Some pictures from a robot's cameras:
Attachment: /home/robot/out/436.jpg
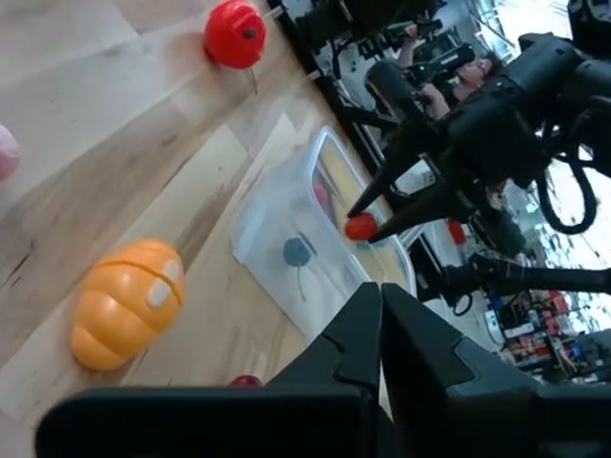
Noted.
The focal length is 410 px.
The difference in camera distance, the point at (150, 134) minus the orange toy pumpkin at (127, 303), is 9.9cm.
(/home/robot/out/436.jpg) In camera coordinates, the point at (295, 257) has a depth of 29.6cm.
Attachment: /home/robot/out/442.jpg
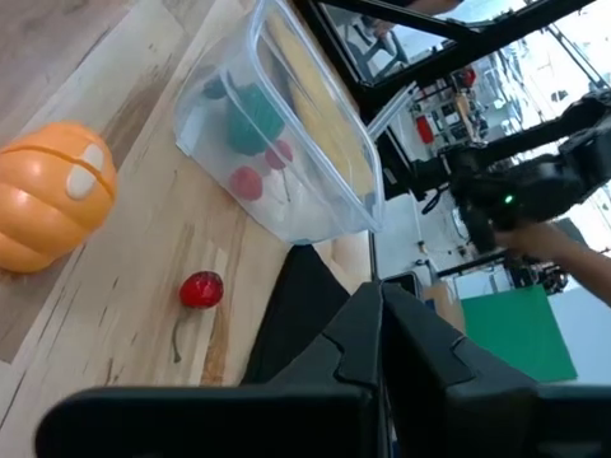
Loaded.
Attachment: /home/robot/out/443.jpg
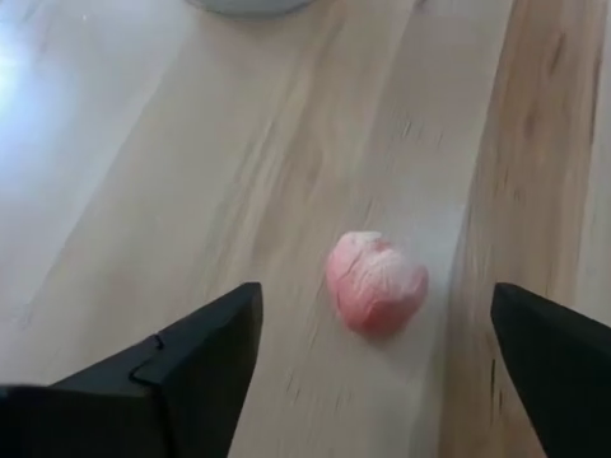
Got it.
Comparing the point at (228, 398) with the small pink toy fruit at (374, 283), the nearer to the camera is the point at (228, 398).
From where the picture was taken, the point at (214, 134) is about 16.8cm away.
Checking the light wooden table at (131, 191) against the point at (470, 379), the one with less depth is the point at (470, 379).
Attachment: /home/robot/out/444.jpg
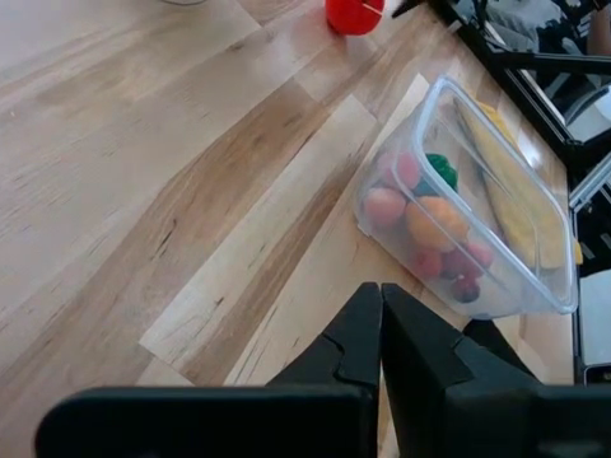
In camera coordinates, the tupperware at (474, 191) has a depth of 39.7cm.
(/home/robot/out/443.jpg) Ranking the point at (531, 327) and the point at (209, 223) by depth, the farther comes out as the point at (209, 223).
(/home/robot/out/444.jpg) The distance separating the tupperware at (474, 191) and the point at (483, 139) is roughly 8.6cm.
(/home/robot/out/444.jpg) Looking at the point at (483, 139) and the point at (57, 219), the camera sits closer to the point at (57, 219).
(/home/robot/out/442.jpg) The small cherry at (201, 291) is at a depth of 23.3cm.
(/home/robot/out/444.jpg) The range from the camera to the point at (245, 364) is 21.5cm.
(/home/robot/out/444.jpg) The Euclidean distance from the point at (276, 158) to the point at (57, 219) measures 13.7cm.
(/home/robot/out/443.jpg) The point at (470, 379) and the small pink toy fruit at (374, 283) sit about 5.0cm from each other.
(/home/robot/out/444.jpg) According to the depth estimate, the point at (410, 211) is 26.5cm from the camera.
